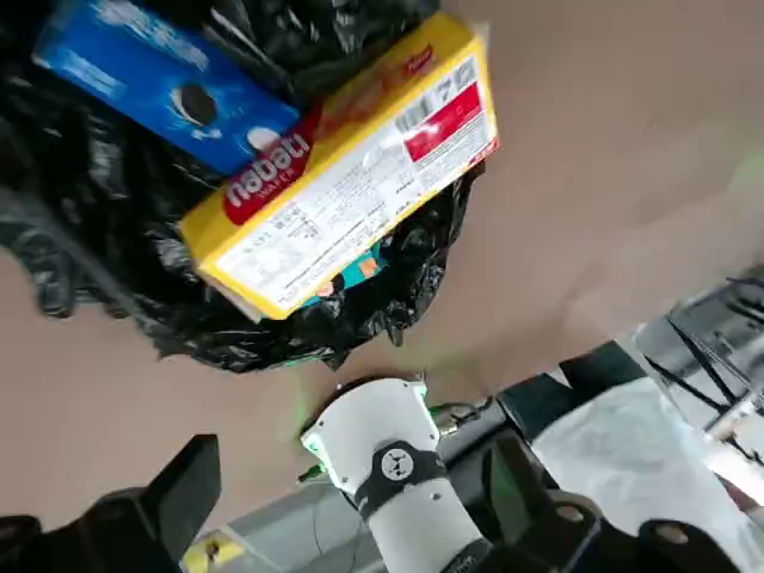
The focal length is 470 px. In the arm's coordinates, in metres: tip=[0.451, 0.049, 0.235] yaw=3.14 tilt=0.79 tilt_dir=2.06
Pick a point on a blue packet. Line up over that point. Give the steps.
Blue packet: pixel (145, 66)
Where the gripper would land: (249, 202)
Error right in the picture: about -0.027 m
Error up in the picture: about 0.069 m
Picture right, in the arm's axes = (cos(yaw), sin(yaw)) = (cos(3.14), sin(3.14)) = (-1.000, 0.002)
Picture up, in the arm's axes = (-sin(yaw), cos(yaw)) = (-0.002, -1.000)
Move = error right * picture right + error up * picture up = -0.027 * (-1.000, 0.002) + 0.069 * (-0.002, -1.000) = (0.027, -0.069) m
Goal = tip + move = (0.451, 0.049) + (0.027, -0.069) = (0.478, -0.020) m
Length of the move = sqrt(0.027^2 + (-0.069)^2) = 0.074 m
Lined up before moving (within 0.02 m)? 0.074 >= 0.02, so no
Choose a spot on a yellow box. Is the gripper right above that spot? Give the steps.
Yellow box: pixel (410, 124)
Where the gripper would land: (249, 202)
Error right in the picture: about 0.097 m
Error up in the picture: about 0.023 m
Picture right, in the arm's axes = (cos(yaw), sin(yaw)) = (cos(3.14), sin(3.14)) = (-1.000, 0.002)
Picture up, in the arm's axes = (-sin(yaw), cos(yaw)) = (-0.002, -1.000)
Move = error right * picture right + error up * picture up = 0.097 * (-1.000, 0.002) + 0.023 * (-0.002, -1.000) = (-0.097, -0.023) m
Goal = tip + move = (0.451, 0.049) + (-0.097, -0.023) = (0.354, 0.026) m
Length of the move = sqrt((-0.097)^2 + (-0.023)^2) = 0.100 m
Lined up (within 0.02 m)? 0.100 >= 0.02, so no
